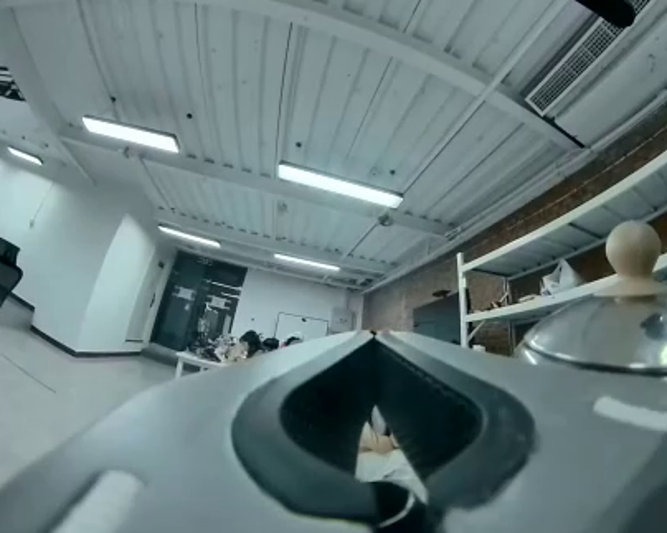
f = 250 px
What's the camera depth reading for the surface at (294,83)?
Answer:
1.54 m
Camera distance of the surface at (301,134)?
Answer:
2.05 m
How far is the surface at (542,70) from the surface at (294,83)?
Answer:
1.81 m
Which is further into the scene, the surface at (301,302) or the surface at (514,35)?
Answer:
The surface at (301,302)
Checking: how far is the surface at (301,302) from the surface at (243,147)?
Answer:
3.26 m
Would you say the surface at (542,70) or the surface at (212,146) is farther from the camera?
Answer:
The surface at (212,146)
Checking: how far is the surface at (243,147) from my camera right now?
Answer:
2.33 m
